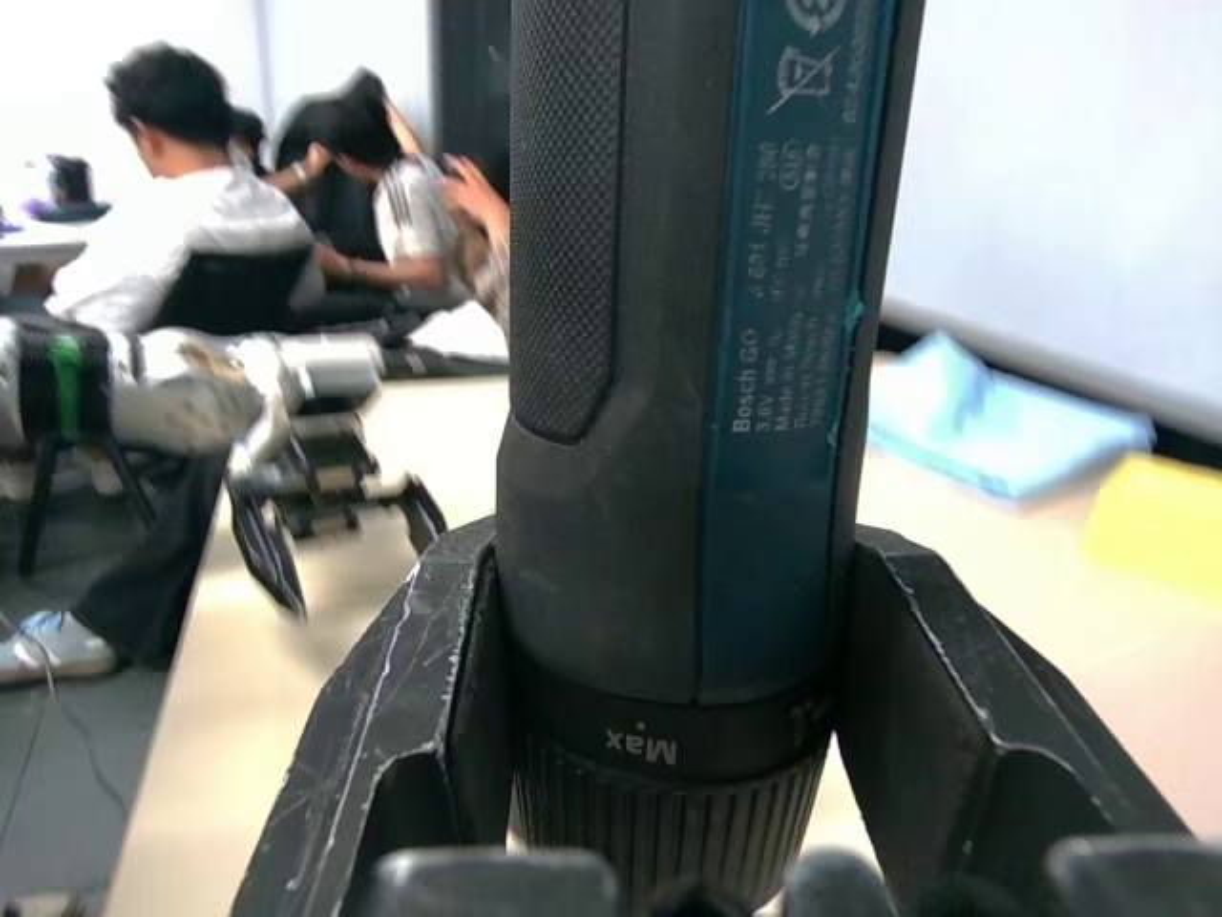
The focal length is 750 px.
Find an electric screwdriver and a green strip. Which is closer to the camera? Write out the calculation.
Electric screwdriver: pixel (707, 144), depth: about 5.7 cm
Green strip: pixel (65, 352), depth: about 37.7 cm
Compare the depths: 5.7 < 37.7
Answer: electric screwdriver
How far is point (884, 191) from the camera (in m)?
0.06
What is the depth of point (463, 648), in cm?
6.5
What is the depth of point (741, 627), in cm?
6.9
